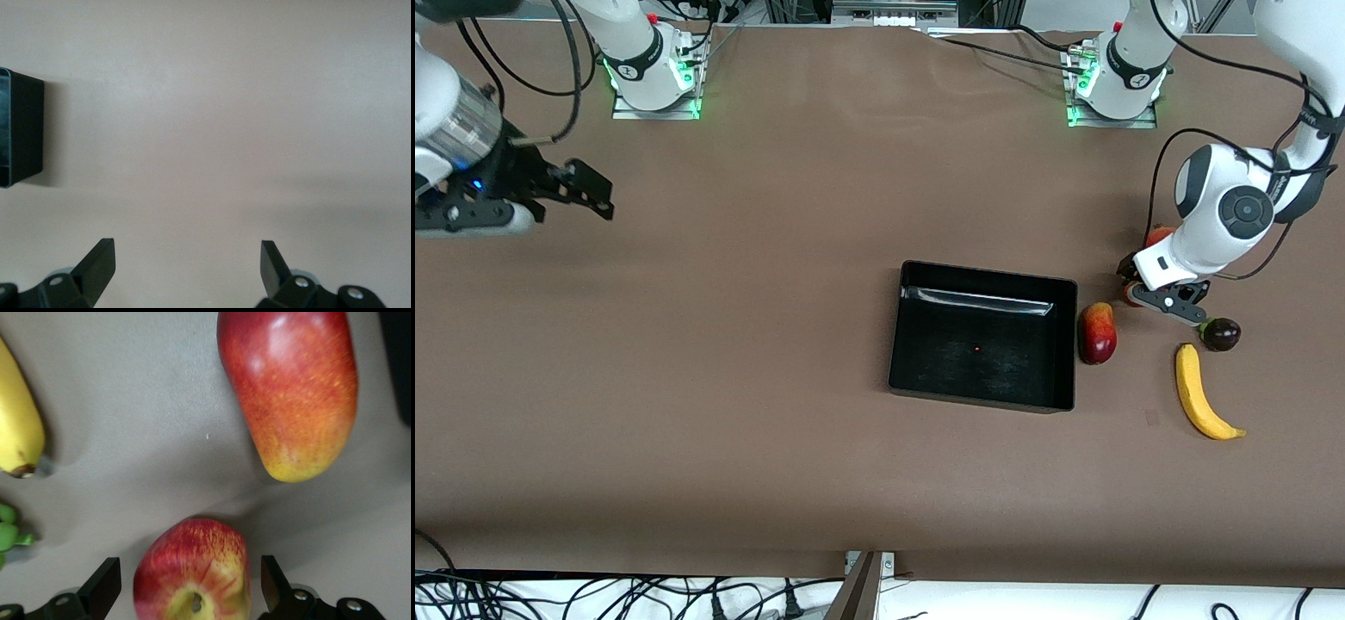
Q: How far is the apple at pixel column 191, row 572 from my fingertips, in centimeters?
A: 3.9 centimeters
